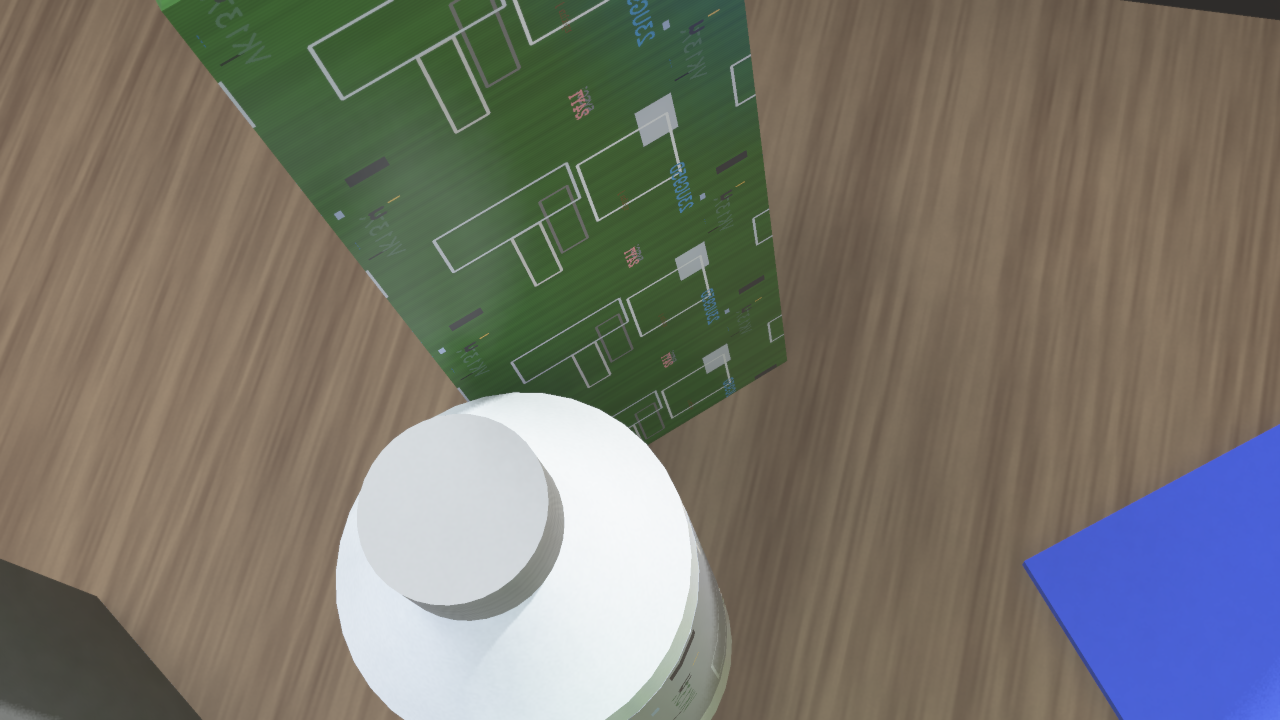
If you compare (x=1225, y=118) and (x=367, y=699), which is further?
(x=1225, y=118)

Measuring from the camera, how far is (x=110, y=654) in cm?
32.6

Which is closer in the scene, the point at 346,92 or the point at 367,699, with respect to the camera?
the point at 346,92

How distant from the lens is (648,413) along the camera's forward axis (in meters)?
0.333

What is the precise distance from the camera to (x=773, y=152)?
0.376m

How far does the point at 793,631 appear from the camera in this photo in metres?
0.331

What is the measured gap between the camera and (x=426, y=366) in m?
0.369

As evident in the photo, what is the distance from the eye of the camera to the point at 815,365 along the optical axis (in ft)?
1.161

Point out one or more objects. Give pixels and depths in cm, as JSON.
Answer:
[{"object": "bottle", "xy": [529, 572], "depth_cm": 21.3}]

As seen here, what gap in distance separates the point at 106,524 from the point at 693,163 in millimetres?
206

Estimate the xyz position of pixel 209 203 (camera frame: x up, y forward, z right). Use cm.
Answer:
(4.4, 39.5, -12.1)

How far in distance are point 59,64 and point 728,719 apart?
27.5cm

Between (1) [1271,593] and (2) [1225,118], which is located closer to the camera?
(1) [1271,593]

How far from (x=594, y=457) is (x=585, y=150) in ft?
0.178

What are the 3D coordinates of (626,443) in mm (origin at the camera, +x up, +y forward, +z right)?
(-15, 253, -2)

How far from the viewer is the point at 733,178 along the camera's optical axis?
257 mm

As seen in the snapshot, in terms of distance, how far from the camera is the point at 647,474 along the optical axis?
249 millimetres

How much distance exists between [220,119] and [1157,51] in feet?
0.851
